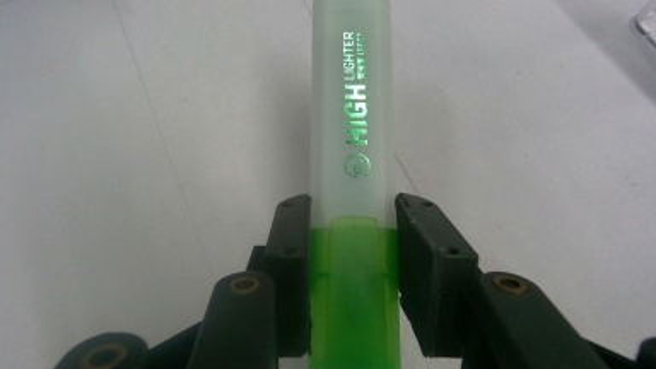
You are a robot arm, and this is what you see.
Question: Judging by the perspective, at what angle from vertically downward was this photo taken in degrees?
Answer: 22°

